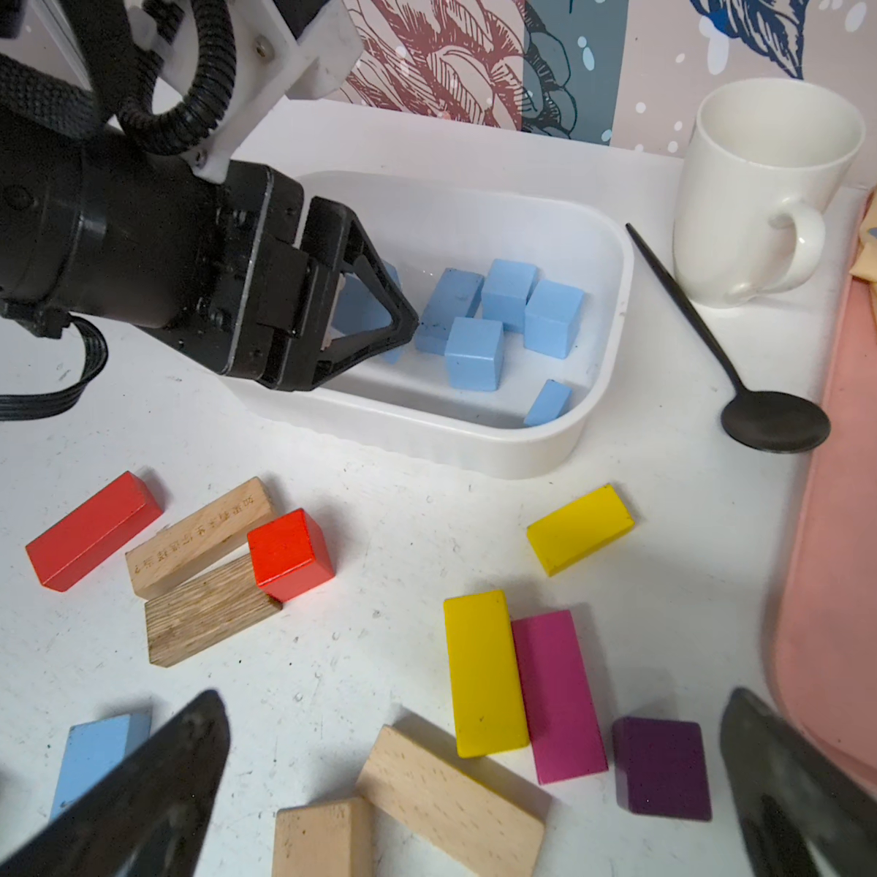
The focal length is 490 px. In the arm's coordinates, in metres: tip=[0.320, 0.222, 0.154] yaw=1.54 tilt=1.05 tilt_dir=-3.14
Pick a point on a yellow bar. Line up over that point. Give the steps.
Yellow bar: pixel (483, 667)
Where the gripper would land: (495, 750)
Error right in the picture ≈ -0.005 m
Error up in the picture ≈ 0.029 m
Picture right, in the arm's axes = (cos(yaw), sin(yaw)) = (cos(1.54), sin(1.54)) = (0.031, 1.000)
Picture up, in the arm's axes = (-sin(yaw), cos(yaw)) = (-1.000, 0.031)
Move = error right · picture right + error up · picture up = -0.005 · (0.031, 1.000) + 0.029 · (-1.000, 0.031) = (-0.029, -0.004) m
Goal = tip + move = (0.320, 0.222) + (-0.029, -0.004) = (0.291, 0.218) m
Distance to move = √((-0.029)² + (-0.004)²) = 0.029 m
Lined up already (within 0.02 m)? 0.029 ≥ 0.02, so no
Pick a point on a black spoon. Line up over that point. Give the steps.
Black spoon: pixel (764, 424)
Where the gripper would land: (495, 750)
Error right in the picture ≈ 0.146 m
Error up in the picture ≈ 0.141 m
Picture right, in the arm's axes = (cos(yaw), sin(yaw)) = (cos(1.54), sin(1.54)) = (0.031, 1.000)
Picture up, in the arm's axes = (-sin(yaw), cos(yaw)) = (-1.000, 0.031)
Move = error right · picture right + error up · picture up = 0.146 · (0.031, 1.000) + 0.141 · (-1.000, 0.031) = (-0.136, 0.150) m
Goal = tip + move = (0.320, 0.222) + (-0.136, 0.150) = (0.184, 0.372) m
Distance to move = √((-0.136)² + 0.150²) = 0.202 m
Lined up already (within 0.02 m)? 0.202 ≥ 0.02, so no
